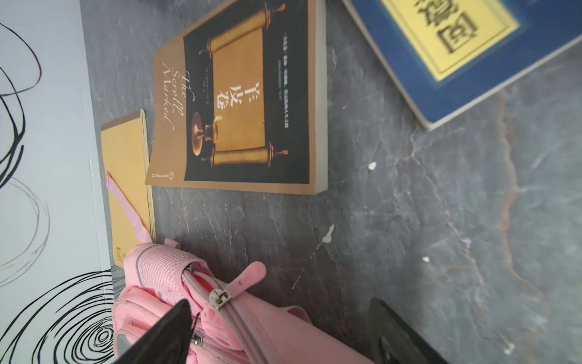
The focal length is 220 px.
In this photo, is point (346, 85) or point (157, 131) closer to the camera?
point (346, 85)

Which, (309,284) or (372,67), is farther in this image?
(309,284)

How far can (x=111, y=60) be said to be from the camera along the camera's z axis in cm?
34.9

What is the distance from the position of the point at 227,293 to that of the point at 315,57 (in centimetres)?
15.6

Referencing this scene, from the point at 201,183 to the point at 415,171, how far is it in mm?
171

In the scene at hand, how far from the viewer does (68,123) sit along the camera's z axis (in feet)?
1.41

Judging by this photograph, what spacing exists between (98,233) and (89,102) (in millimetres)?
273

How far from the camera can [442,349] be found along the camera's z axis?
0.12m

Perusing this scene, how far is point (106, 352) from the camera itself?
48.9 centimetres

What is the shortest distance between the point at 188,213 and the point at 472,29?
0.28 m

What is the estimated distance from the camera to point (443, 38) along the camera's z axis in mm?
101

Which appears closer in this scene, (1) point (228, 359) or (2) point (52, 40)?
(1) point (228, 359)

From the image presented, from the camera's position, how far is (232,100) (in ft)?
0.59

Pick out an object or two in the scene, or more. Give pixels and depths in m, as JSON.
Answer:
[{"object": "bag", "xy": [161, 266], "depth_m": 0.195}]

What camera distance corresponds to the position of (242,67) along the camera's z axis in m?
0.17

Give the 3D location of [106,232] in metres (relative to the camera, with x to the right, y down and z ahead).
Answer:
(-0.428, 0.109, 0.481)

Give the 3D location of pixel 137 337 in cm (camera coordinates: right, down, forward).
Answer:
(-17.8, 16.8, 24.0)

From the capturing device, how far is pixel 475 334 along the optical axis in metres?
0.12
